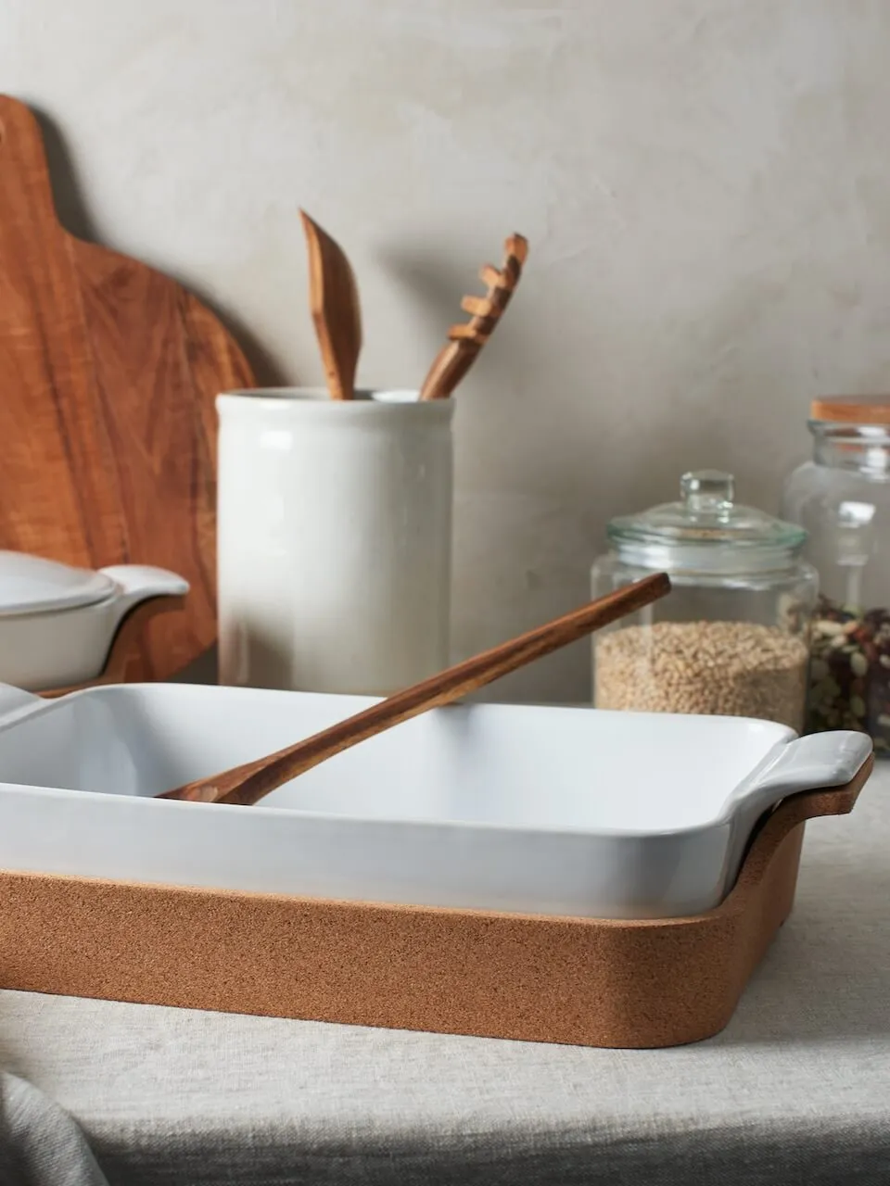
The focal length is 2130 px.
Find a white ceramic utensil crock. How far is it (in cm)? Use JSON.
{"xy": [334, 540], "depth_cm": 116.8}
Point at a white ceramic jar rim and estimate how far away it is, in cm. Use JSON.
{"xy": [339, 408], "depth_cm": 115.2}
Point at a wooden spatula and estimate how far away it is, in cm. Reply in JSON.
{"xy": [418, 698], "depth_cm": 100.5}
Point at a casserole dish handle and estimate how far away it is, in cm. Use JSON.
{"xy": [809, 766], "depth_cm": 87.6}
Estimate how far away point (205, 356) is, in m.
1.282
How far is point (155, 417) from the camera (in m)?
1.288
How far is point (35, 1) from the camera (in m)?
1.260
